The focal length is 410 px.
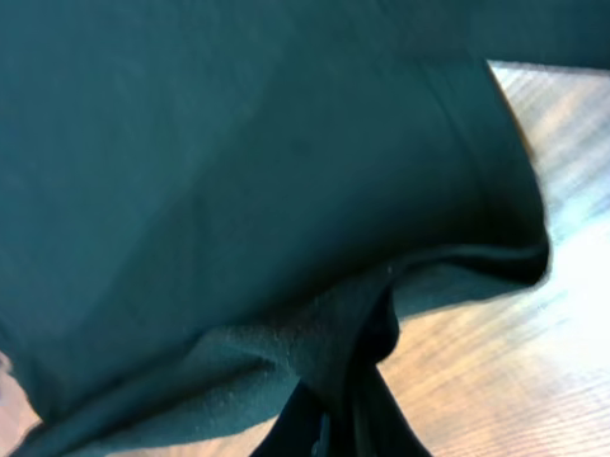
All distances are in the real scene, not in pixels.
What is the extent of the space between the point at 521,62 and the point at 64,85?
0.226 m

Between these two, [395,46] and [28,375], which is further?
[28,375]

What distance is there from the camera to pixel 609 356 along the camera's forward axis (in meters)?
0.155

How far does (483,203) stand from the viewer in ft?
0.496

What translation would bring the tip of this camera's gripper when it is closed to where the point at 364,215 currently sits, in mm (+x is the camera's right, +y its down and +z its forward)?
(18, -40, 87)

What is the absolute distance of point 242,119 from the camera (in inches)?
7.34

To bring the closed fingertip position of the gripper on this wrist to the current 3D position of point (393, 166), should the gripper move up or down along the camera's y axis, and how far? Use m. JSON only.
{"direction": "up", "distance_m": 0.059}

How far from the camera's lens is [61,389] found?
485mm

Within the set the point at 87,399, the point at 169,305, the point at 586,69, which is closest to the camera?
the point at 586,69

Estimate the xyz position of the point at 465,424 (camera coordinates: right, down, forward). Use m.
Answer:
(0.086, 0.106, 0.214)

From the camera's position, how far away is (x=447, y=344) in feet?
0.633

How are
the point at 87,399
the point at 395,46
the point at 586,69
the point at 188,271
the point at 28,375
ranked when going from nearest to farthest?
the point at 586,69
the point at 395,46
the point at 188,271
the point at 87,399
the point at 28,375

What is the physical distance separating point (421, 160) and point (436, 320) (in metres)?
0.079

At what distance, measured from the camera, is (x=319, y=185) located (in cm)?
18.6

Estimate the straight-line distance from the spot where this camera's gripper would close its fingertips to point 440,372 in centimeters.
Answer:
13.1

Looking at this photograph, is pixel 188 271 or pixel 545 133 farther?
pixel 188 271

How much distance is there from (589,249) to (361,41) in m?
0.110

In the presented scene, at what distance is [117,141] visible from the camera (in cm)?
23.5

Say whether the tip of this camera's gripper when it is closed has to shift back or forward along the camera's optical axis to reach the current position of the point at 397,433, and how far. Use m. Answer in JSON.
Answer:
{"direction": "back", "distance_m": 0.036}

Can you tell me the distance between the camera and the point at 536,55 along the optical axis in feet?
0.390

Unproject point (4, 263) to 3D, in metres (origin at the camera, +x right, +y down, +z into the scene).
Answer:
(-0.270, 0.031, 0.393)

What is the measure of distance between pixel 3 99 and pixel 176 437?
26.7 cm

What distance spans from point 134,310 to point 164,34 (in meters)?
0.216

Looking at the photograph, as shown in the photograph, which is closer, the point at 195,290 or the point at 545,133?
the point at 545,133

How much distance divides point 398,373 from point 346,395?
0.525ft

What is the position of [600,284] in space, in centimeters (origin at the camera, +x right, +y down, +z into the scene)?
(11.0, 2.1, 14.3)

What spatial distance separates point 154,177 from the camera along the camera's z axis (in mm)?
237
